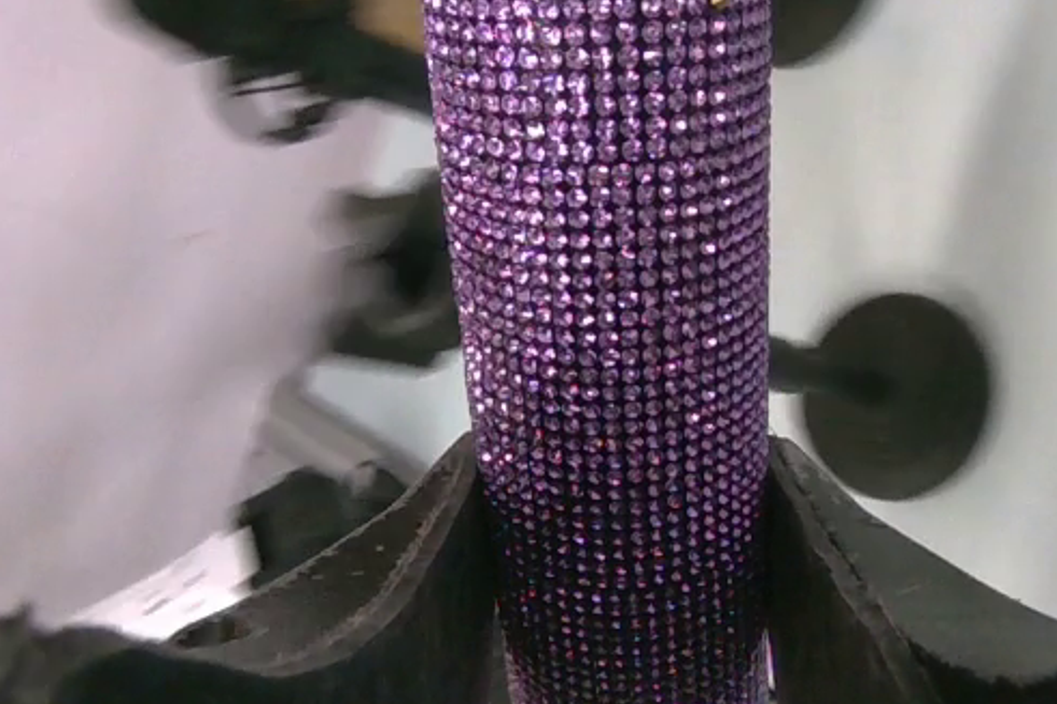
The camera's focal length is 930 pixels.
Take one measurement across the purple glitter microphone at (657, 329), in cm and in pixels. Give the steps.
True size ≈ 3.5 cm
Edges: (462, 333), (768, 328)
Size in pixels = √((768 - 462)² + (333 - 328)²) = 306 px
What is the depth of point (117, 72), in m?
0.75
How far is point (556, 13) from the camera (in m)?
0.09
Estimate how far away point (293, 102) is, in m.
0.43
